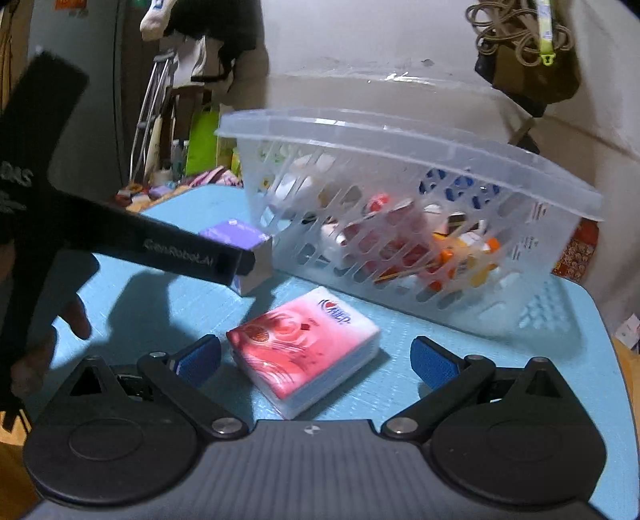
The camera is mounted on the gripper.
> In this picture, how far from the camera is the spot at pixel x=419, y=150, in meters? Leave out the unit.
0.138
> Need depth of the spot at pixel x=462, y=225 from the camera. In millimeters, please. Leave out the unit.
158
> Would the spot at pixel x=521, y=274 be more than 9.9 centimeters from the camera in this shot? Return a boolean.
True
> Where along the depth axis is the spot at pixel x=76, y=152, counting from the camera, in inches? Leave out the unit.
59.6
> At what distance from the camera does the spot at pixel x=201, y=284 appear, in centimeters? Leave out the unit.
23.1
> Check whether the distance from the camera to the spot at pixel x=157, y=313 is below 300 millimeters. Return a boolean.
True
